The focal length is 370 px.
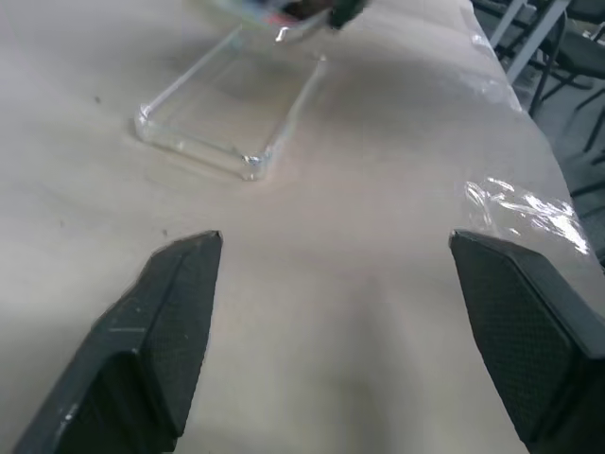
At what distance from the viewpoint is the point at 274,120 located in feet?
0.59

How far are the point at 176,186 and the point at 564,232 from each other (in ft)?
0.59

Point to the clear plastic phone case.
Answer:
[227,118]

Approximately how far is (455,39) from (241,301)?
32.4 centimetres

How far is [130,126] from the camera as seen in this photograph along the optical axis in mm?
155

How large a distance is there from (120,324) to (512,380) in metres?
0.07

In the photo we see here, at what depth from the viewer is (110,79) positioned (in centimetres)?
17.0

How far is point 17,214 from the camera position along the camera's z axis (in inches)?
4.53

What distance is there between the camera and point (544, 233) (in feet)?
0.58

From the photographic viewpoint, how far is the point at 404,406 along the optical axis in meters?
0.10

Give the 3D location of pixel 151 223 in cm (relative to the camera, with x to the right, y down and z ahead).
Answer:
(-5.1, -0.2, 12.5)

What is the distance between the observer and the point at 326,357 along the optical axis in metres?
0.11

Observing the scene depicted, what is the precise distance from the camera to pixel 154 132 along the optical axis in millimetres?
154

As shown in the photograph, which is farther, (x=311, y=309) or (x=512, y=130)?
(x=512, y=130)

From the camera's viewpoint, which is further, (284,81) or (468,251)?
(284,81)

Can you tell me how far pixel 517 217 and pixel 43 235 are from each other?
0.20 metres

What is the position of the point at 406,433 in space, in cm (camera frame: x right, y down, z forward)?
(2.8, 5.4, 9.7)

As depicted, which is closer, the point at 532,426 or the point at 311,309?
the point at 532,426
